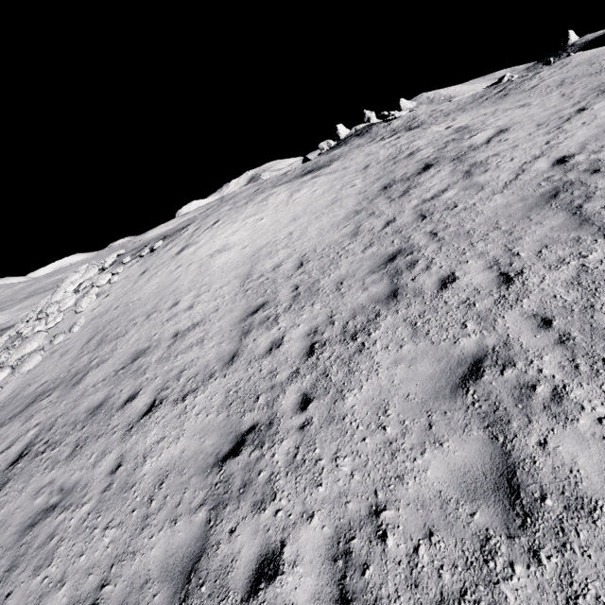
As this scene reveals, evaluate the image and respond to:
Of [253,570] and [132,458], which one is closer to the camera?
[253,570]

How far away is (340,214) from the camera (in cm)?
1226

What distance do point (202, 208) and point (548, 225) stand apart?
35.2m

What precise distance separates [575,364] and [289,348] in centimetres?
488

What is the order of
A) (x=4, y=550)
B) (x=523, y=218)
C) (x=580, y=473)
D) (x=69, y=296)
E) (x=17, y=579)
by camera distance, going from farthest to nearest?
(x=69, y=296)
(x=523, y=218)
(x=4, y=550)
(x=17, y=579)
(x=580, y=473)

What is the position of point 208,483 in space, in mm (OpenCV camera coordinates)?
(-1545, 2973, 4969)

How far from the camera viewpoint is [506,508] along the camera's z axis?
3213 millimetres

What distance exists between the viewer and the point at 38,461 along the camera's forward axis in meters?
7.38

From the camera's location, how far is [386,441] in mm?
4301

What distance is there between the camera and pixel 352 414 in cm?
488

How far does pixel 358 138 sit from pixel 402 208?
3157 cm

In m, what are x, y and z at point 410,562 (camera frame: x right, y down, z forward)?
(1.14, 2.74, 3.18)

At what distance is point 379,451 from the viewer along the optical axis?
13.9 feet

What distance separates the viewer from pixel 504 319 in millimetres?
5160

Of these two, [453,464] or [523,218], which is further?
[523,218]

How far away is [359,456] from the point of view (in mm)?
4297

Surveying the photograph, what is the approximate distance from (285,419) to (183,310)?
6803 mm

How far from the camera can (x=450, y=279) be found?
6.54m

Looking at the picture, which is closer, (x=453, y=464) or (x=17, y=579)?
(x=453, y=464)

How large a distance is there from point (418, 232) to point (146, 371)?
28.8 feet

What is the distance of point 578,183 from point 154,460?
11.5m

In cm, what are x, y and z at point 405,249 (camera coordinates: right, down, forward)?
(282, -147, 830)

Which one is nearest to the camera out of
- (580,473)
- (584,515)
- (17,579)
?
(584,515)
